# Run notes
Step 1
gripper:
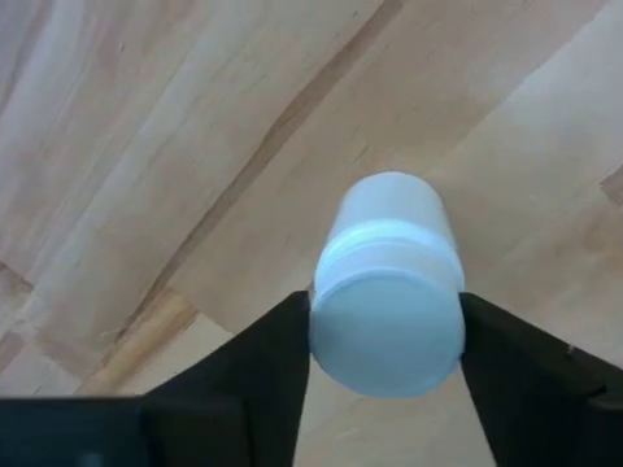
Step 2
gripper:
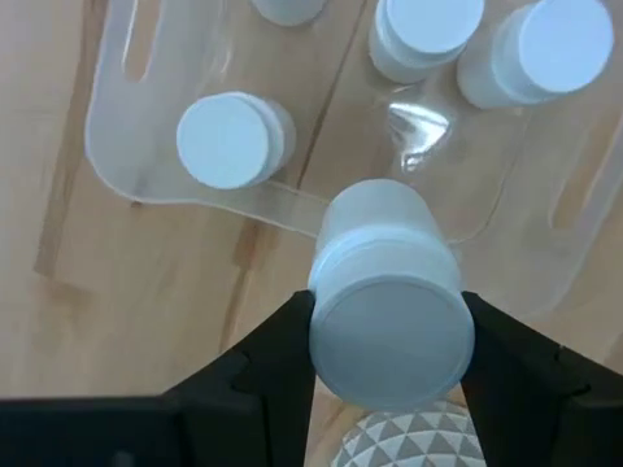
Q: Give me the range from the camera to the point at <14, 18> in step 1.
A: ~169 millimetres
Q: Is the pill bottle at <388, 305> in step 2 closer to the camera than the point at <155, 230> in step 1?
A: yes
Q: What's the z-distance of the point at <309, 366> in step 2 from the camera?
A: ~90 millimetres
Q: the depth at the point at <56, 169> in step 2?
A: ~260 millimetres
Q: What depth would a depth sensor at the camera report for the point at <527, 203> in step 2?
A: ~254 millimetres
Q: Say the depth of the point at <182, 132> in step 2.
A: ~172 millimetres
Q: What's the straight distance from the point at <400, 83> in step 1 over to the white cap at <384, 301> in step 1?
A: ~92 millimetres
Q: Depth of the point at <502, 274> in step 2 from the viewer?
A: ~264 millimetres
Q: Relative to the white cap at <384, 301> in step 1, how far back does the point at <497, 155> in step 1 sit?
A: ~60 millimetres
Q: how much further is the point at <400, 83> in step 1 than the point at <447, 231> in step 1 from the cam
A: ~29 millimetres
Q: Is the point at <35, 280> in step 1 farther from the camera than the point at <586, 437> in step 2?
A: yes
